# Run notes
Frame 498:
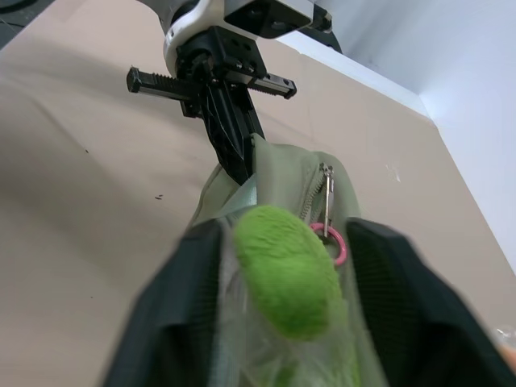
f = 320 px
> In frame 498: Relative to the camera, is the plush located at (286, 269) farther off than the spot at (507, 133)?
no
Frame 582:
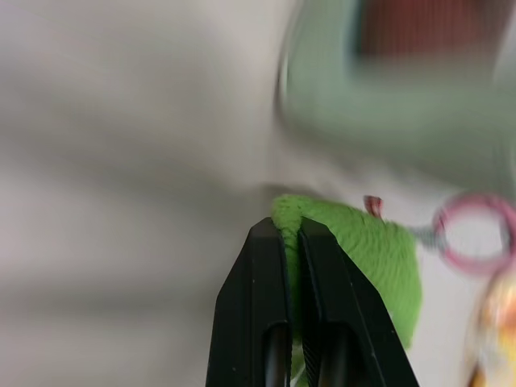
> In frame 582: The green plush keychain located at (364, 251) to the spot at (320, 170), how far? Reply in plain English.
As the crow flies, the green plush keychain located at (364, 251) to the spot at (320, 170) is 0.037 meters.
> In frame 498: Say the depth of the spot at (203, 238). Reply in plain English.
Seen from the camera, the spot at (203, 238) lies at a depth of 0.082 meters.
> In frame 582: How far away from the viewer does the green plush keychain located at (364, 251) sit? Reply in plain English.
Looking through the camera, the green plush keychain located at (364, 251) is about 0.107 meters away.
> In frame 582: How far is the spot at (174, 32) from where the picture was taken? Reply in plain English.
The spot at (174, 32) sits 0.083 meters from the camera.
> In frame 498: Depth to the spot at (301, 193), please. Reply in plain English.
The spot at (301, 193) sits 0.151 meters from the camera.
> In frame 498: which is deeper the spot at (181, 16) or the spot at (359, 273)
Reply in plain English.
Comparing how far the spot at (181, 16) and the spot at (359, 273) are from the camera, the farther is the spot at (181, 16).
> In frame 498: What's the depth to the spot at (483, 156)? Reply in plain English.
The z-distance from the camera to the spot at (483, 156) is 0.593 meters.
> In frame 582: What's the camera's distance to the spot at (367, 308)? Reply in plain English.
The photo places the spot at (367, 308) at a depth of 0.063 meters.
